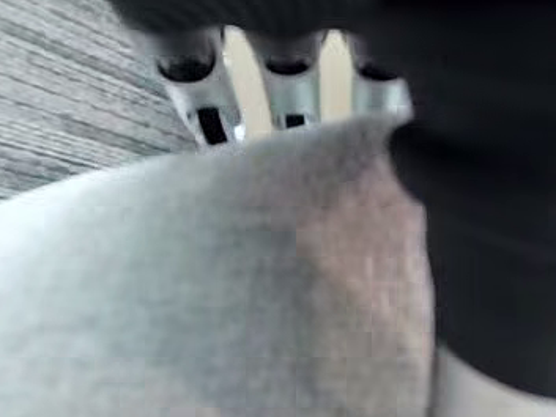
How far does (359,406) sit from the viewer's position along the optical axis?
107mm

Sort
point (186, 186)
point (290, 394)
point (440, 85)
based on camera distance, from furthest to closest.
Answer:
point (186, 186)
point (290, 394)
point (440, 85)

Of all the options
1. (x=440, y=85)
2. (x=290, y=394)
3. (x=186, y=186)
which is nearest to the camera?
(x=440, y=85)

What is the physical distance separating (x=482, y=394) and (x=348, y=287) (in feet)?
0.194

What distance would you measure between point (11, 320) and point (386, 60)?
117 mm

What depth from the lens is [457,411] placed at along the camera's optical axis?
6.9 centimetres

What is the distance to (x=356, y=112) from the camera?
14.5 centimetres

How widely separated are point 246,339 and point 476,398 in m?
0.063

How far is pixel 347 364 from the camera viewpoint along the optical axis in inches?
4.38

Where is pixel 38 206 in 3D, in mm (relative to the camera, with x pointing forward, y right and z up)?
(153, -69, 0)

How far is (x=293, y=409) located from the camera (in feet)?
0.348

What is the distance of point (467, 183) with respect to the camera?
0.170 ft

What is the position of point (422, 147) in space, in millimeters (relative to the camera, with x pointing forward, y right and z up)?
(59, 18, 8)

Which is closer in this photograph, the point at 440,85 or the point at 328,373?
the point at 440,85

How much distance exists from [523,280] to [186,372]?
85 mm

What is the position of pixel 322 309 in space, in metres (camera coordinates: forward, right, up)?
(0.119, 0.011, -0.026)

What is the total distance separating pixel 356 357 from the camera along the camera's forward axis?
112 millimetres

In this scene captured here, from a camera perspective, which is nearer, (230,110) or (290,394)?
(290,394)

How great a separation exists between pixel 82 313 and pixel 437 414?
9.2 cm

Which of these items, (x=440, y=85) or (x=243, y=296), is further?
(x=243, y=296)

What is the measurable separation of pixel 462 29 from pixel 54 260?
0.413 ft

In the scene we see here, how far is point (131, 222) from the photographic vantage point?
14.3 centimetres

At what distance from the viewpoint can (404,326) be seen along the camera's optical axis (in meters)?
0.114
